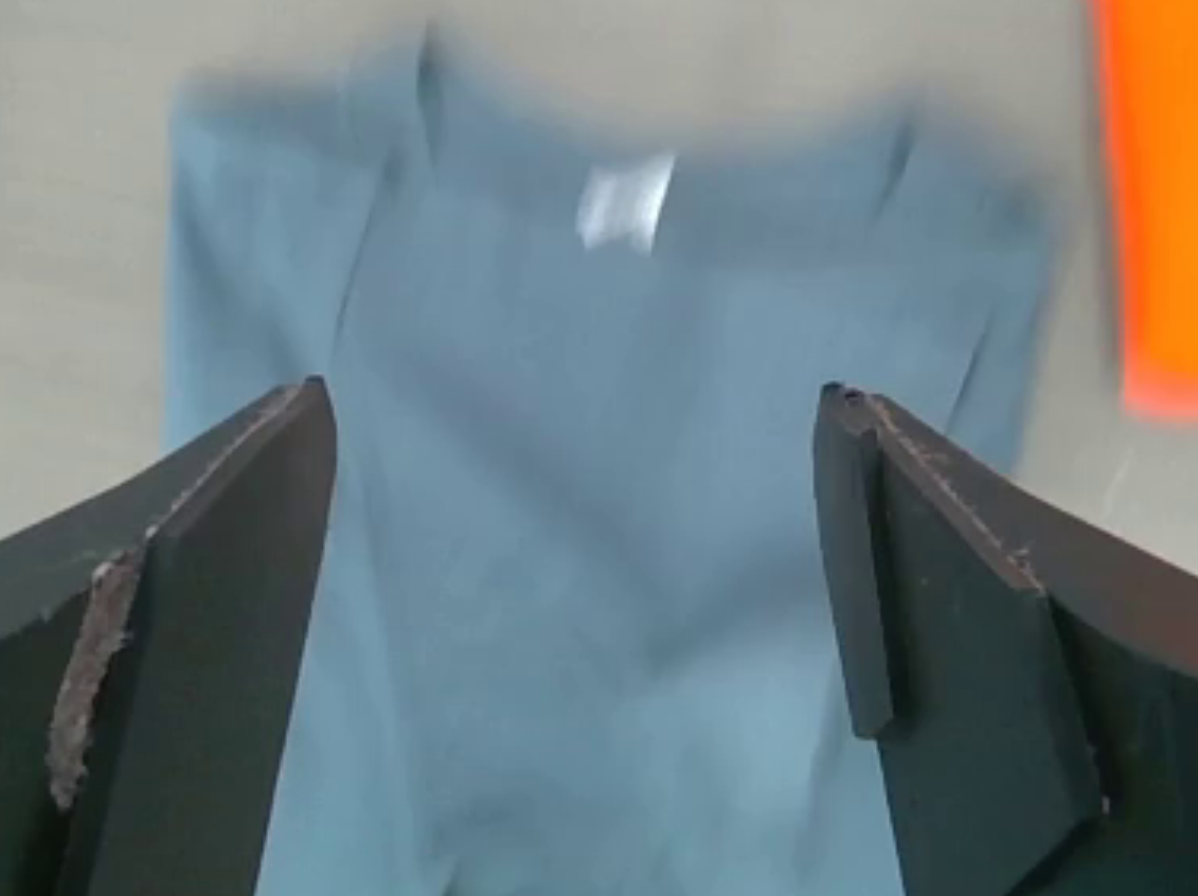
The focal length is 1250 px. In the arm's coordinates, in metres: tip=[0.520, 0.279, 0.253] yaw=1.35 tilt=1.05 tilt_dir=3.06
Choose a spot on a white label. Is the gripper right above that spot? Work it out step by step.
White label: at (624, 198)
Where the gripper would land: (757, 451)
Gap right in the image ≈ -0.040 m
Gap up in the image ≈ 0.077 m
Image right, in the arm's axes = (cos(yaw), sin(yaw)) = (cos(1.35), sin(1.35)) = (0.219, 0.976)
Image up, in the arm's axes = (-sin(yaw), cos(yaw)) = (-0.976, 0.219)
Move = gap right × image right + gap up × image up = -0.040 × (0.219, 0.976) + 0.077 × (-0.976, 0.219) = (-0.084, -0.022) m
New position = tip + move = (0.520, 0.279) + (-0.084, -0.022) = (0.436, 0.257) m
Length of the move = √((-0.084)² + (-0.022)²) = 0.087 m
Lined up (within 0.02 m)? 0.087 ≥ 0.02, so no
